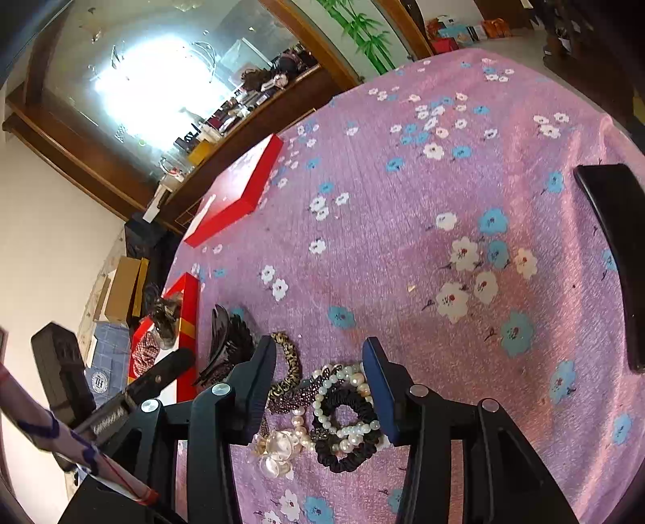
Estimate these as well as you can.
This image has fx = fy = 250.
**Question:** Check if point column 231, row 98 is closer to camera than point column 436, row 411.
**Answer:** no

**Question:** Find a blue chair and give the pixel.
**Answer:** can't see any blue chair

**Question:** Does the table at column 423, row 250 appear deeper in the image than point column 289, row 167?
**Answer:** no

